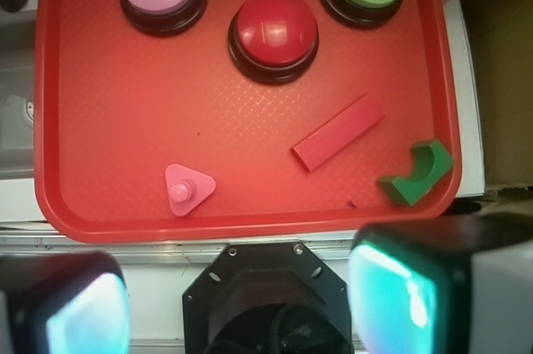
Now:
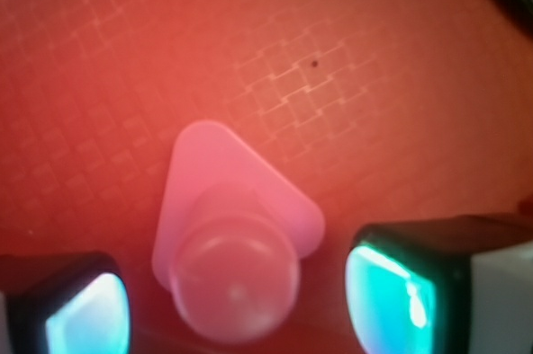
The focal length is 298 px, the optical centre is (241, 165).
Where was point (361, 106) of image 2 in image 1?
[218, 140]
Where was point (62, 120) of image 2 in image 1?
[129, 179]
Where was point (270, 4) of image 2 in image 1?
[178, 119]
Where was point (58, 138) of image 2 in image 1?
[129, 185]
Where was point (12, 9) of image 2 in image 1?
[97, 150]
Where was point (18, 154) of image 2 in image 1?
[118, 194]
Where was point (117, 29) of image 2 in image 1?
[135, 145]
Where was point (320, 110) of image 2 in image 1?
[205, 146]
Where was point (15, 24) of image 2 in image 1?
[101, 155]
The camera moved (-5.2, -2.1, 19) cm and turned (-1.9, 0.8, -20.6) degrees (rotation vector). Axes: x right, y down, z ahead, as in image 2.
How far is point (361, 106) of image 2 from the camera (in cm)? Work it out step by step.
In image 1: (218, 140)
Lens distortion: small
With the camera's turn undone = (218, 140) rotated by (1.9, -0.8, 20.6) degrees = (226, 123)
Shift in x = 226 − 361 = -135 px
Pixels from centre = 226 − 241 = -15 px
Depth = (focal length × move right − pixels from centre × move ahead) / shift = (298 × (-5.2) − (-15) × 19) / (-135) = (-1549.6 − (-285)) / (-135) = -1264.6 / (-135) = 9.4 cm
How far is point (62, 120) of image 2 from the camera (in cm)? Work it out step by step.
In image 1: (129, 179)
Lens distortion: small
With the camera's turn undone = (129, 179) rotated by (1.9, -0.8, 20.6) degrees = (128, 128)
Shift in x = 128 − 62 = 66 px
Pixels from centre = 128 − 241 = -113 px
Depth = (focal length × move right − pixels from centre × move ahead) / shift = (298 × (-5.2) − (-113) × 19) / 66 = (-1549.6 − (-2147)) / 66 = 597.4 / 66 = 9.1 cm
